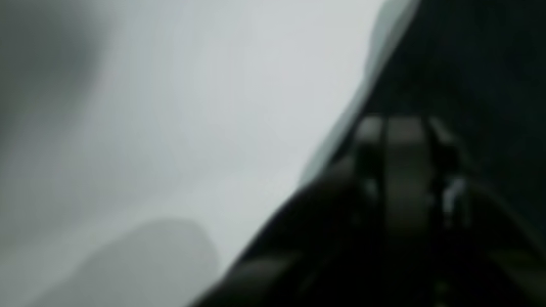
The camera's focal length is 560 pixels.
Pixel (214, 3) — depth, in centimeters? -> ~23.6 centimeters.
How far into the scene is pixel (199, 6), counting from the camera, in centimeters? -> ~23.6 centimeters.
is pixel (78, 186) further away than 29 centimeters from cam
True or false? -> False.
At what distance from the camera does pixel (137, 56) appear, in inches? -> ~9.1 inches.
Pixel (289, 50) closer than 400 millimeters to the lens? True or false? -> True.
